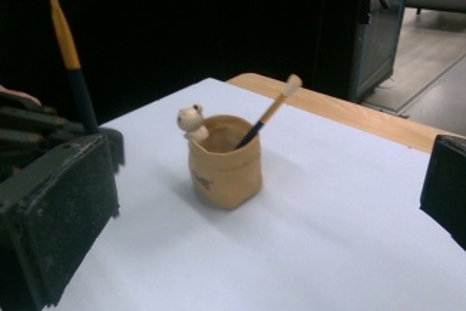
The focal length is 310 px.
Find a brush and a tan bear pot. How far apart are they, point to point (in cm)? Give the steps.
Brush: pixel (293, 83), depth ≈ 28.0 cm
Tan bear pot: pixel (224, 166), depth ≈ 29.9 cm
Gap in the image plane ≈ 9.8 cm
Depth gap = 29.9 − 28.0 = 1.9 cm
Total distance = √(gap in the image plane² + depth gap²) = √(9.8² + 1.9²) = 10.0 cm
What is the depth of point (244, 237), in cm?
30.7
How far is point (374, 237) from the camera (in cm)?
29.4
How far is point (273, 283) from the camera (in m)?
0.265
